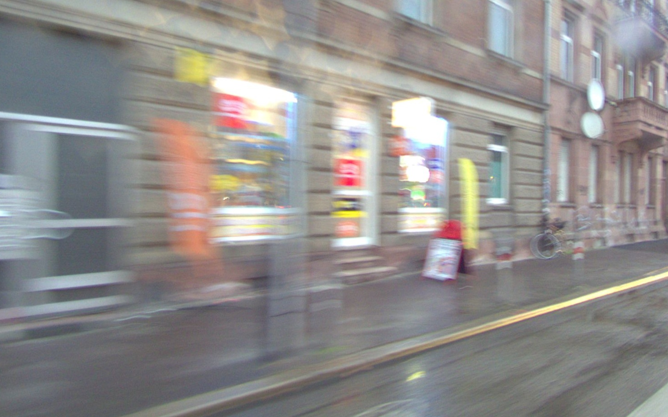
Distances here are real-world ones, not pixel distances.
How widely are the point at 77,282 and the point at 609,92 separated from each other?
16.0 metres

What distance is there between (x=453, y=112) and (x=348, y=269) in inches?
171

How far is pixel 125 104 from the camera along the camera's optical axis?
19.4 ft

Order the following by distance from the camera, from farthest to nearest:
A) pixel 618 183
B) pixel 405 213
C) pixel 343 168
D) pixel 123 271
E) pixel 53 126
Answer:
1. pixel 618 183
2. pixel 405 213
3. pixel 343 168
4. pixel 123 271
5. pixel 53 126

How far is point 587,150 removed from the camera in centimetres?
1380

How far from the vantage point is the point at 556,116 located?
12432 mm

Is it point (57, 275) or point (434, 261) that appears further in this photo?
point (434, 261)

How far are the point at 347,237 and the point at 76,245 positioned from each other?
4.35 m

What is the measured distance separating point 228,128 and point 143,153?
1.41m

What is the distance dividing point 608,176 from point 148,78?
14.8 meters

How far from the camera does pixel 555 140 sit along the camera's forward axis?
1250cm

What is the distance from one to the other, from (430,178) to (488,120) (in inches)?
76.9

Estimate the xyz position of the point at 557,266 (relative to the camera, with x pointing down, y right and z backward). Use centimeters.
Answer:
(125, 502, -984)

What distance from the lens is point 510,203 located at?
11.3m

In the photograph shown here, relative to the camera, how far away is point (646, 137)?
16581 mm

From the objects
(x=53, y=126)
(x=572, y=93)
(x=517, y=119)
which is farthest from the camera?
(x=572, y=93)

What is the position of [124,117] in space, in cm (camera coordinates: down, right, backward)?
(-114, -271, -597)

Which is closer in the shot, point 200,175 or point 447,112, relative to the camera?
point 200,175

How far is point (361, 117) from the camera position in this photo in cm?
849

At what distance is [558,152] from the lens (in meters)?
12.6

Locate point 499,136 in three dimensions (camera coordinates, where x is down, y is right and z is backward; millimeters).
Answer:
(-1791, 4312, -11387)

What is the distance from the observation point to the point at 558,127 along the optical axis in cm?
1252

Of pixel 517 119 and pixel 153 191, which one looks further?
pixel 517 119
